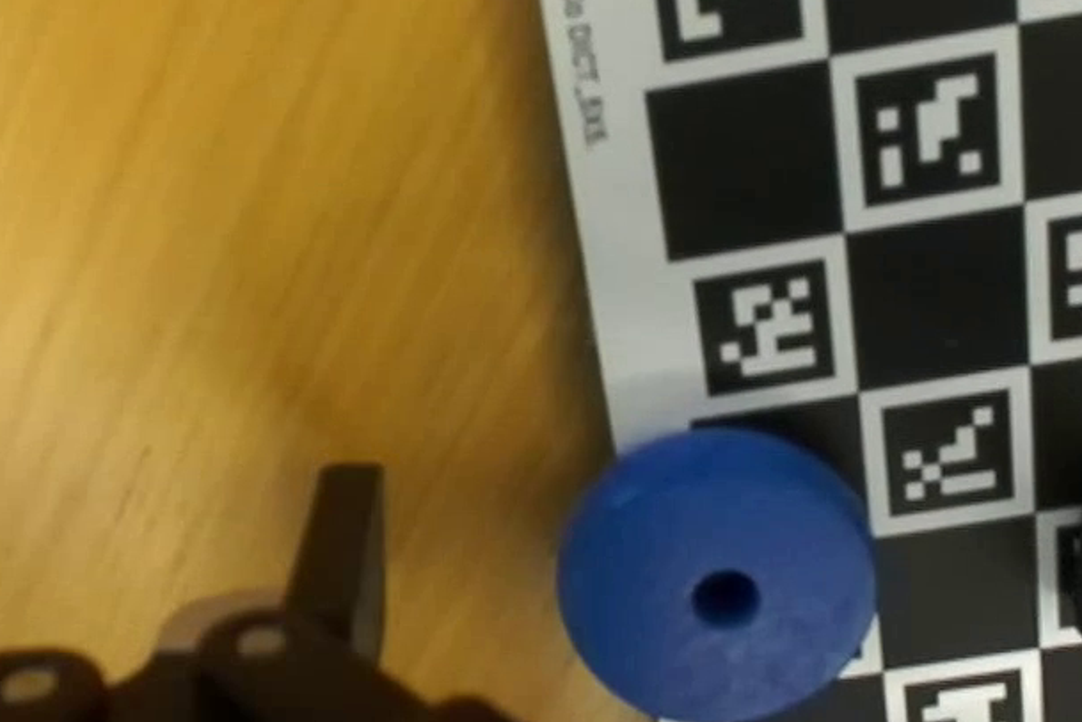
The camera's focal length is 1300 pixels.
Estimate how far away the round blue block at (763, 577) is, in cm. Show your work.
Real span ≈ 3.7 cm
Opposite edges: (558, 577), (875, 577)
Span in pixels = 875 - 558 = 317 px
Depth = focal length * real span / span in pixels = 1300 * 3.7 / 317 = 15.2 cm
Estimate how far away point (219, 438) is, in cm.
16.0
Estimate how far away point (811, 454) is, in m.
0.157
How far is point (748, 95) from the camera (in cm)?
14.2
